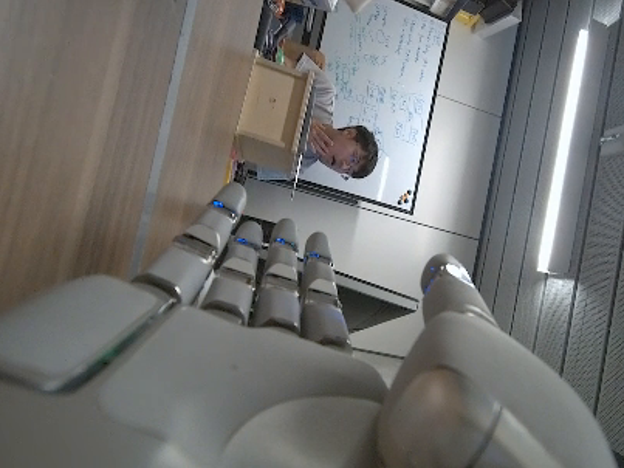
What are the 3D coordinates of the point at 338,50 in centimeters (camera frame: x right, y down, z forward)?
(16.7, -98.5, 203.2)

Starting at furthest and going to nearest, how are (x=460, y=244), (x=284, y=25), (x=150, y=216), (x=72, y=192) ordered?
(x=460, y=244), (x=284, y=25), (x=150, y=216), (x=72, y=192)

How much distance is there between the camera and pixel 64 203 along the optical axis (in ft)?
0.547

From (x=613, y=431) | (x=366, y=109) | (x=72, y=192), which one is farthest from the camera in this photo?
(x=366, y=109)

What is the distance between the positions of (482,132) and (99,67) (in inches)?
102.23

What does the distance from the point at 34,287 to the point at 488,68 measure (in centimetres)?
280.4

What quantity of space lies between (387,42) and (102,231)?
2.218 m

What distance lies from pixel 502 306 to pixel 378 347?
838 millimetres

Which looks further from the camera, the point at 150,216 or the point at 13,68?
the point at 150,216

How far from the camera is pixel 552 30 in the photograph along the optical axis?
2058 millimetres

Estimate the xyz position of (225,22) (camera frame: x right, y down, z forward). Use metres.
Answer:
(-0.084, -0.195, 0.363)

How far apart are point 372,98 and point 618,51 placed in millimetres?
1242

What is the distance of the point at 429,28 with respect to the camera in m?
2.095

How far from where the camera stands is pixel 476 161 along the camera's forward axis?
232.6 cm

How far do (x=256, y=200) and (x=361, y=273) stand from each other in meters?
0.807

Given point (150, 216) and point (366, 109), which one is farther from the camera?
point (366, 109)

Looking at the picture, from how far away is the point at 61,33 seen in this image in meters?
0.144

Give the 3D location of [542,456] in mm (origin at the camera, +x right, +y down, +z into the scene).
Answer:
(33, 30, 45)

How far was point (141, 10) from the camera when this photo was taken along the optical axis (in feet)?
0.650

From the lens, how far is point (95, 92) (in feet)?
0.565

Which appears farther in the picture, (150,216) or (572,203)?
(572,203)

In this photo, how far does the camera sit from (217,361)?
0.065 metres

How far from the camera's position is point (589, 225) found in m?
1.519
